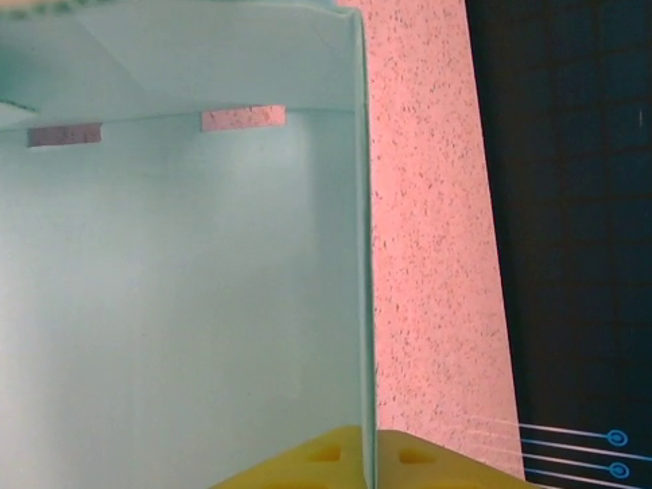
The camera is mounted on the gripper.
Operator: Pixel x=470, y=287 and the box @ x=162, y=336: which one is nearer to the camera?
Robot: box @ x=162, y=336
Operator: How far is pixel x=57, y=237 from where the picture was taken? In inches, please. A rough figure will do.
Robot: 6
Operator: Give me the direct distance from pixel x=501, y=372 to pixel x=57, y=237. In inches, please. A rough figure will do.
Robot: 16
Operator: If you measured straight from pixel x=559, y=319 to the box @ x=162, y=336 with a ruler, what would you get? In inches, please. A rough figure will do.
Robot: 16
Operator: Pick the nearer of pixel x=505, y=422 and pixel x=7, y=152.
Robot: pixel x=7, y=152
